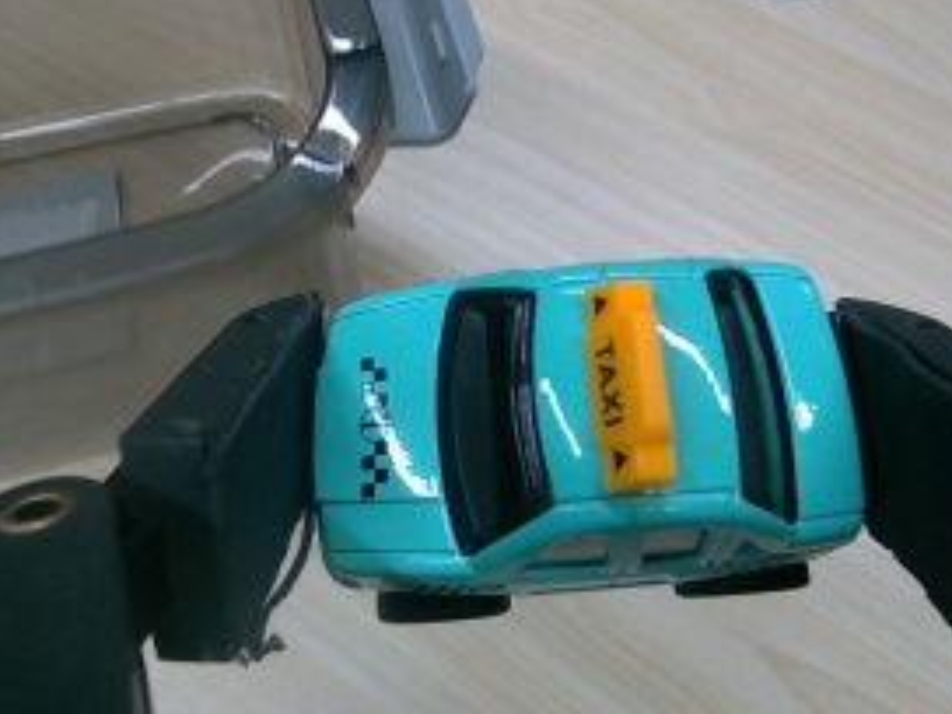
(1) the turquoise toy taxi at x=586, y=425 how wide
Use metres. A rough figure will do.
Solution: The turquoise toy taxi at x=586, y=425 measures 0.03 metres across.
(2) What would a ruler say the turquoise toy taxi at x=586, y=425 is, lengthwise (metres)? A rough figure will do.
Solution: The maximum extent of the turquoise toy taxi at x=586, y=425 is roughly 0.05 metres.
